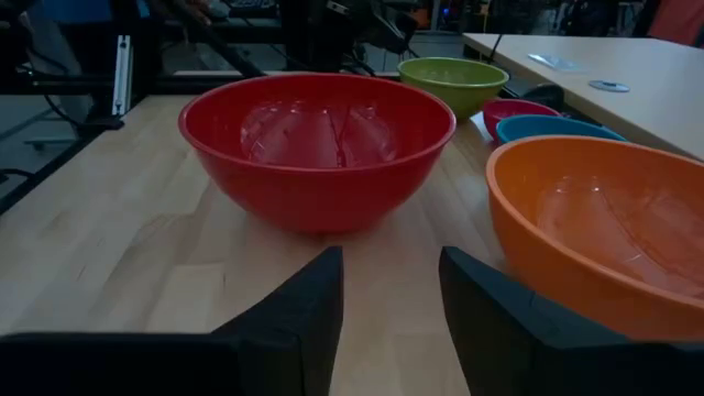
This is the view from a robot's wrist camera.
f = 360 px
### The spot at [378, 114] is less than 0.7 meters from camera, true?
yes

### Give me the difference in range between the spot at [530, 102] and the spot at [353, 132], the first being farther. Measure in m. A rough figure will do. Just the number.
0.13

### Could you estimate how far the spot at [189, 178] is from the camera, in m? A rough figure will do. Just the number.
0.43

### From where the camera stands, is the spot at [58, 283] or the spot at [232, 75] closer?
spot at [58, 283]

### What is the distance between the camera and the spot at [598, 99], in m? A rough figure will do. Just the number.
0.65

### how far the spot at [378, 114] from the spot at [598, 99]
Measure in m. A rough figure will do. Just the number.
0.49

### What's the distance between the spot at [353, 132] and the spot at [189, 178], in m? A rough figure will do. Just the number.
0.21

